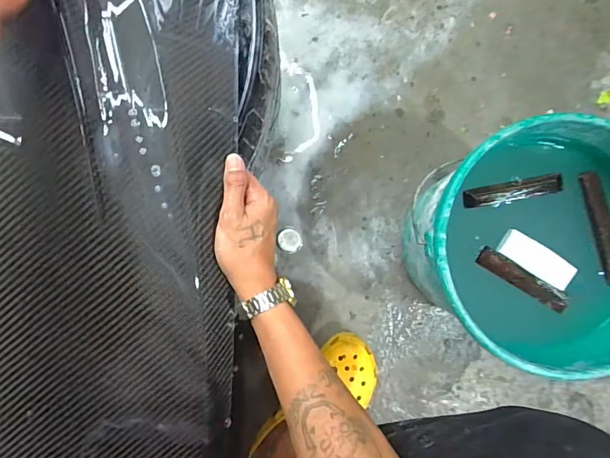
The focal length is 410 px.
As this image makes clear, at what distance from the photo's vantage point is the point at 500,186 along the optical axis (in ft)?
1.650

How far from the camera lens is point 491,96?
689mm

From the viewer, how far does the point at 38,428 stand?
15.26 inches

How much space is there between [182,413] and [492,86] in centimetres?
67.0

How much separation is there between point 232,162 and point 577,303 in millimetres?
444

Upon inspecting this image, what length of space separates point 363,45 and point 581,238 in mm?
442

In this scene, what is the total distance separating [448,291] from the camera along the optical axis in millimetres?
431

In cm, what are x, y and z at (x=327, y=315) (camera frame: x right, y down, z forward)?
(3.6, 14.2, 67.7)

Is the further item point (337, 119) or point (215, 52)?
point (337, 119)

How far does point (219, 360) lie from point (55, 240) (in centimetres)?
19.0

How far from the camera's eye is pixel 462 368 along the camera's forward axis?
0.681m

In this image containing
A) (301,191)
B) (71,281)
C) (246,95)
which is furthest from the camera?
(301,191)

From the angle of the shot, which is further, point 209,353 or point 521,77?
point 521,77

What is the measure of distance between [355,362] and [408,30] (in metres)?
0.550

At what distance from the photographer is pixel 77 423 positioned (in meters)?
0.390

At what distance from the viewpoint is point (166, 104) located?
1.280ft

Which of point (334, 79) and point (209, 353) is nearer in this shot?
point (209, 353)

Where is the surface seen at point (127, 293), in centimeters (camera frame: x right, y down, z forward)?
(-16.7, 6.1, 38.9)

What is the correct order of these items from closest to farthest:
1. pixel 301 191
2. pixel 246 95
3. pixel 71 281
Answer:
pixel 71 281
pixel 246 95
pixel 301 191

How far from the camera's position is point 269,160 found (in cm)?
68.6

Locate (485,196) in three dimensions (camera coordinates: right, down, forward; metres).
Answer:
(0.221, -0.040, 0.507)

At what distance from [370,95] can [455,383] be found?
0.497 meters

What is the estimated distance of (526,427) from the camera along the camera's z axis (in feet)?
1.032
